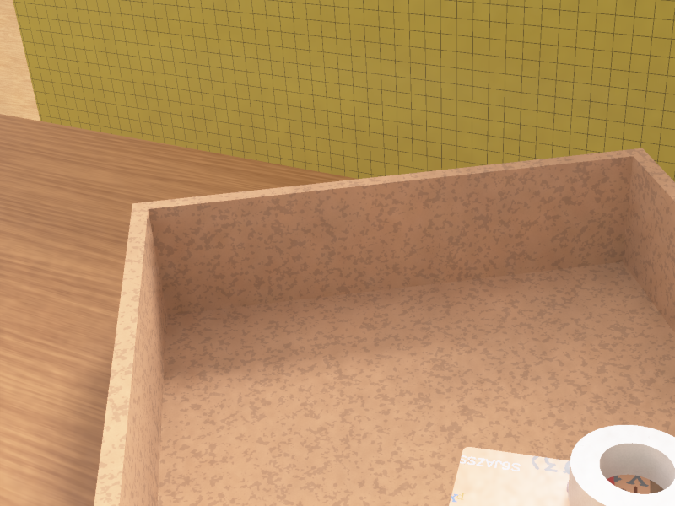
**Roughly how much farther back than the point at (x=503, y=257) is the point at (x=202, y=142)? Tell me briefly.**
Around 49.8 cm deeper.

**Roughly how much farther back than the point at (x=274, y=465) is the point at (x=348, y=300)? Tell me briefly.**
Around 12.0 cm deeper.

**What's the distance to the point at (x=640, y=450) from the camera position? Tell me briefly.**
Roughly 44.3 cm.

